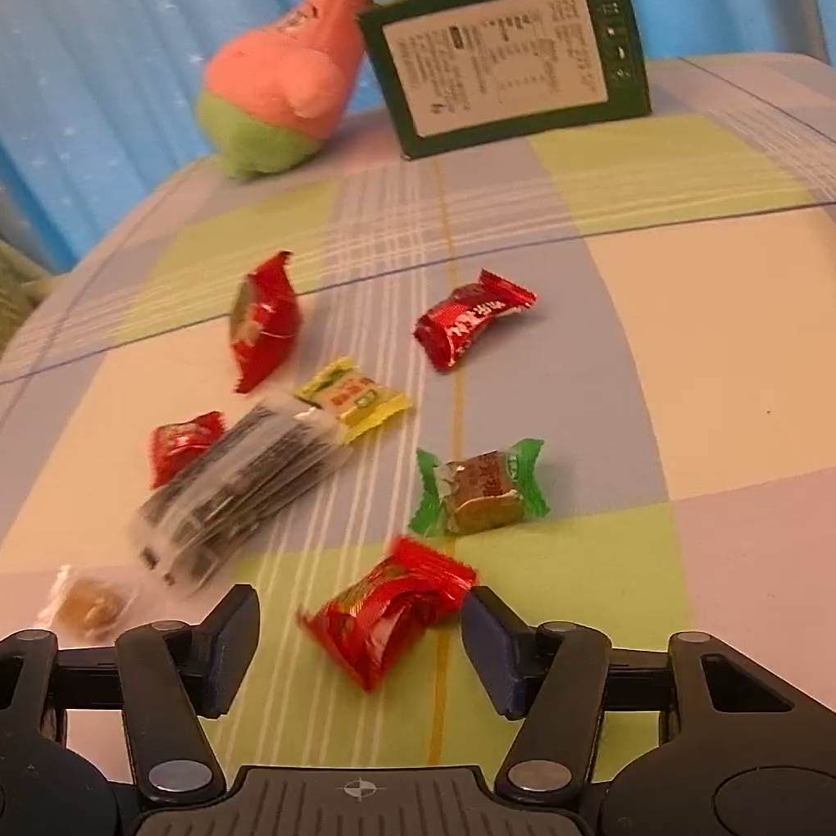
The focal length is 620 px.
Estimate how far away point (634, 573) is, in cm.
16.2
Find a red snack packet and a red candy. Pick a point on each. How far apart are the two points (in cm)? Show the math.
Red snack packet: pixel (449, 327), depth ≈ 25.0 cm
Red candy: pixel (176, 445), depth ≈ 25.2 cm
Difference across the image ≈ 12.4 cm
Depth difference = 25.2 - 25.0 = 0.2 cm
Distance = √(difference across the image² + depth difference²) = √(12.4² + 0.2²) = 12.4 cm
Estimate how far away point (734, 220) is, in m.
0.262
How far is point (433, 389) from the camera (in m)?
0.246
